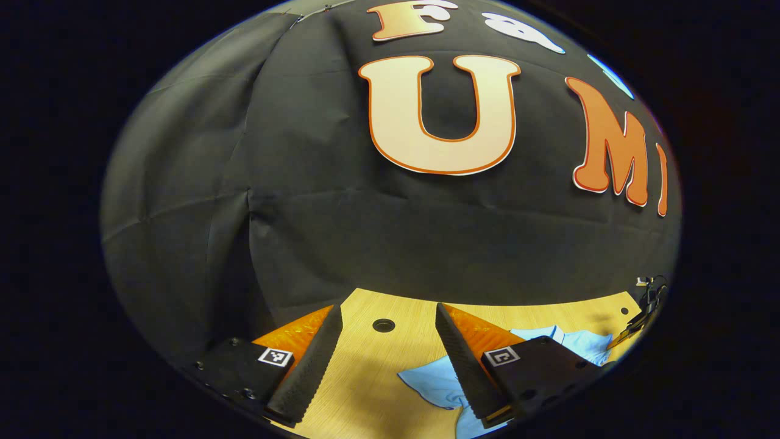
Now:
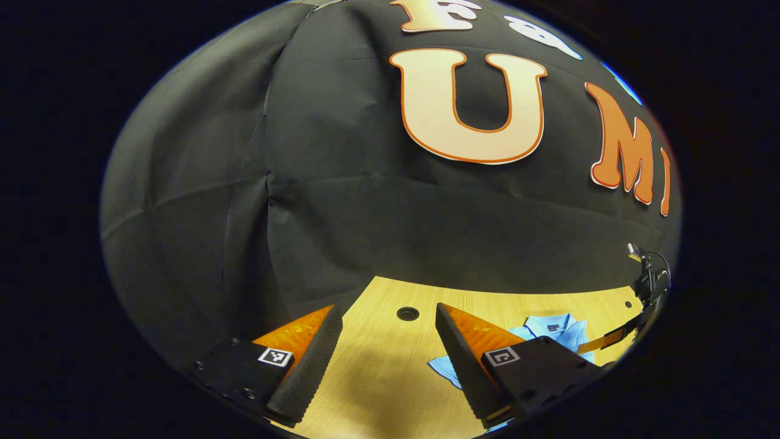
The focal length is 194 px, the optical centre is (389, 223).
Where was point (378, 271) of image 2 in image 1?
[358, 283]
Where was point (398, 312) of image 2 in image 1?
[375, 324]
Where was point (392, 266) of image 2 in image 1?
[370, 278]
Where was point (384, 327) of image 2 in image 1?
[358, 339]
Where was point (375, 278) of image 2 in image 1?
[356, 289]
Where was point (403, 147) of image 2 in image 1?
[374, 161]
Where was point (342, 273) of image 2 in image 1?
[323, 284]
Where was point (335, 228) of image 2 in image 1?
[312, 241]
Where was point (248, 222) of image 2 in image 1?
[232, 236]
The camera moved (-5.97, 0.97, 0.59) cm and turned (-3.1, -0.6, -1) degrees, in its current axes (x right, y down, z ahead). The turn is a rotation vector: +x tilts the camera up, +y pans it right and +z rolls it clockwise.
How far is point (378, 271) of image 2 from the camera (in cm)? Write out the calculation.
Match in image 1: (358, 283)
Lens distortion: too large to triangulate
Depth ~ 55.7 cm
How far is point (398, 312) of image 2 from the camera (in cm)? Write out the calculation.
Match in image 1: (375, 324)
Lens distortion: too large to triangulate
Depth ~ 41.9 cm
